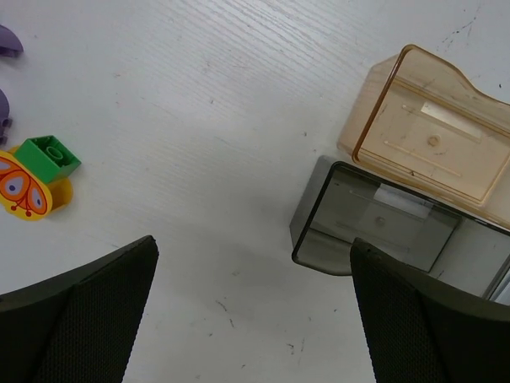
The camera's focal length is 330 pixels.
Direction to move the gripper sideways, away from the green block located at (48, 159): right.
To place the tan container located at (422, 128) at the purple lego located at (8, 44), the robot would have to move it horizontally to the left in the image.
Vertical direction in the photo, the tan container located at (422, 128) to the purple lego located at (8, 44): up.
